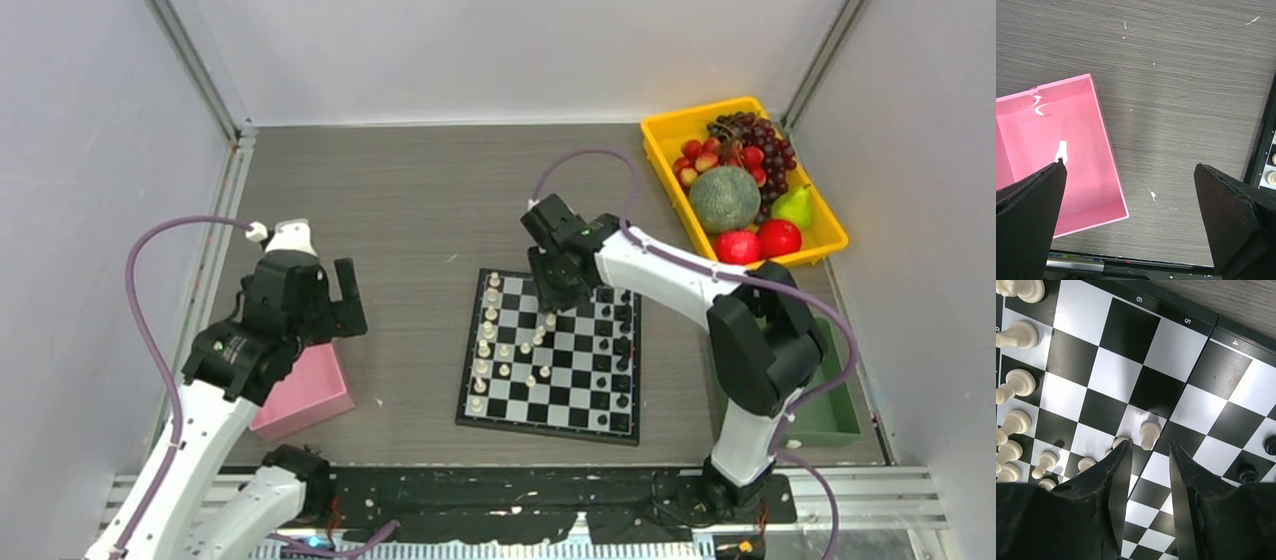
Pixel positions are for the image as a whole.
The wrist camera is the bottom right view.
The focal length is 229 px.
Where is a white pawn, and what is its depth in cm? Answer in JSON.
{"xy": [1150, 433], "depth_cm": 17.5}
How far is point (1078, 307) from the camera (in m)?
0.140
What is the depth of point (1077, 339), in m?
0.149
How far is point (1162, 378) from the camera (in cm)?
15.7
